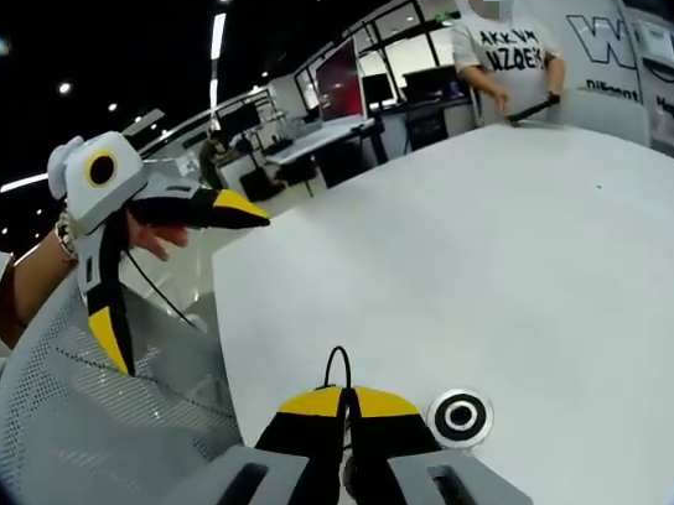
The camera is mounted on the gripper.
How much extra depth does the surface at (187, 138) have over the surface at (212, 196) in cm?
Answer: 413.7 cm
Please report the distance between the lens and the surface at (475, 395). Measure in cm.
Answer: 12.7 cm
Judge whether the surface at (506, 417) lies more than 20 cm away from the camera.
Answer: No
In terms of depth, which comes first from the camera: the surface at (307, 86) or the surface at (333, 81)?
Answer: The surface at (333, 81)
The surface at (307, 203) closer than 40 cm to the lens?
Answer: No
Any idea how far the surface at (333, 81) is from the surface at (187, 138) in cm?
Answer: 509.6 cm
